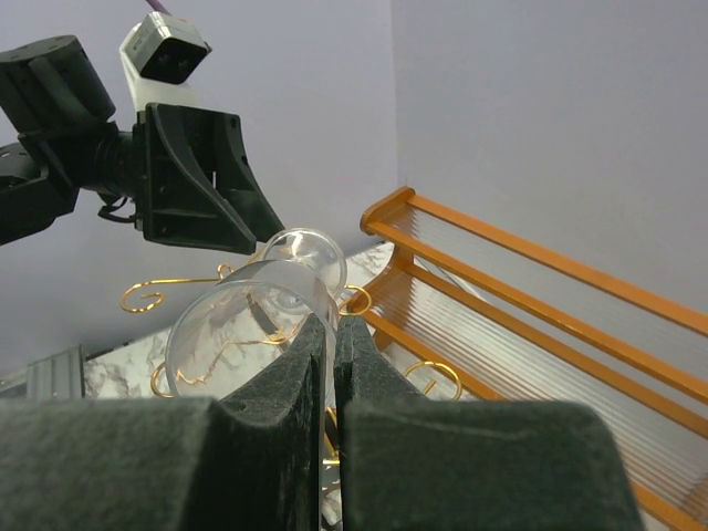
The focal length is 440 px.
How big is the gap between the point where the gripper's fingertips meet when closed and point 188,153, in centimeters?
22.2

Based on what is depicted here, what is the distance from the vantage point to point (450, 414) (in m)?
0.034

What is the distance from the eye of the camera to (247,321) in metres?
0.171

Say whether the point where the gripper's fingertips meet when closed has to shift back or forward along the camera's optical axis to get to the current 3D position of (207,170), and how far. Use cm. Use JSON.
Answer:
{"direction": "forward", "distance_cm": 20.2}

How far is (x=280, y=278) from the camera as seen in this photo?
0.164 metres

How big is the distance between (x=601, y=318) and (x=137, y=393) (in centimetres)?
73.9

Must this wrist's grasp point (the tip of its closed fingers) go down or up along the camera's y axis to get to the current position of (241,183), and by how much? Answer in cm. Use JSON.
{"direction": "up", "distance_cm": 8.6}

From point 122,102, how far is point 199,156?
0.419 m

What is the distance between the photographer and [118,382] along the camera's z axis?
31.00 inches

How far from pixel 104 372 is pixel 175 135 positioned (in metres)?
0.670

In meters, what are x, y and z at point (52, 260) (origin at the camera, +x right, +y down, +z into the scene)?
(-0.520, -0.012, 0.738)

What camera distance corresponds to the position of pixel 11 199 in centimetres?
34.1

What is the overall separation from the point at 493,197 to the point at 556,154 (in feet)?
0.528

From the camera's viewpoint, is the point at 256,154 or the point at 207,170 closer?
the point at 207,170

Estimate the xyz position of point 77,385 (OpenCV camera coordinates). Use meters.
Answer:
(-0.506, 0.215, 0.784)

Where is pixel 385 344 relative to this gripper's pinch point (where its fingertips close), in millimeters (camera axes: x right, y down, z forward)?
(60, 122, 643)

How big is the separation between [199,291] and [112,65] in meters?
0.452

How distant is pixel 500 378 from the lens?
0.619m

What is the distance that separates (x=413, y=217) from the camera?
2.060 feet

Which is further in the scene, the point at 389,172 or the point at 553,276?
the point at 389,172

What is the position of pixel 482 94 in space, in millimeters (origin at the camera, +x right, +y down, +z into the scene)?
(200, -273, 684)

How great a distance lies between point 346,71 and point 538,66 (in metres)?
0.362

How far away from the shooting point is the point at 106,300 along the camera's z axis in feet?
2.707

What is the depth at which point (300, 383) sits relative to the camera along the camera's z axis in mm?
87

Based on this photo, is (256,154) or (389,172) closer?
(256,154)

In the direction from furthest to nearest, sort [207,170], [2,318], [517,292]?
1. [2,318]
2. [517,292]
3. [207,170]

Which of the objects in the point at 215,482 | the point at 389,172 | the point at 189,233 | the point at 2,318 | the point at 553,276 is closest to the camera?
the point at 215,482
